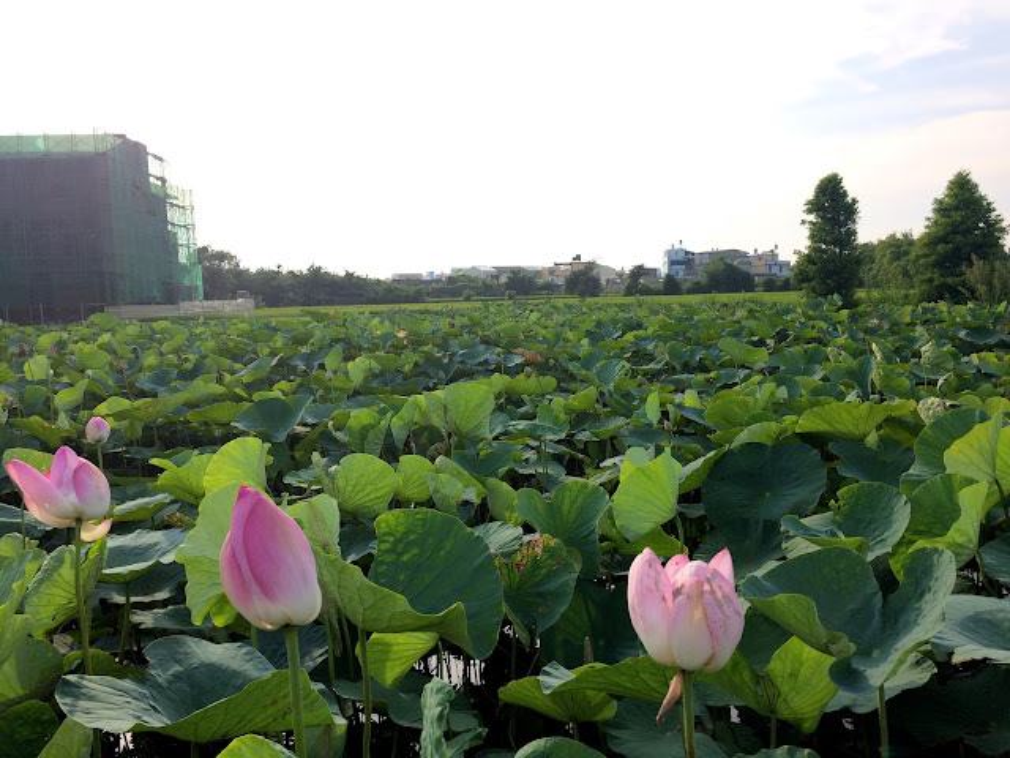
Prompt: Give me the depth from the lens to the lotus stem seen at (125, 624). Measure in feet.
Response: 5.0

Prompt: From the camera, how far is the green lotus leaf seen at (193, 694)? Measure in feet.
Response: 4.8

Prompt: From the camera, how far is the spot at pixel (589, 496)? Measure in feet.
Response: 5.0

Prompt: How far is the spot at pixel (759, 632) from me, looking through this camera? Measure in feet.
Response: 4.8

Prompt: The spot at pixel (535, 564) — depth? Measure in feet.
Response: 4.9

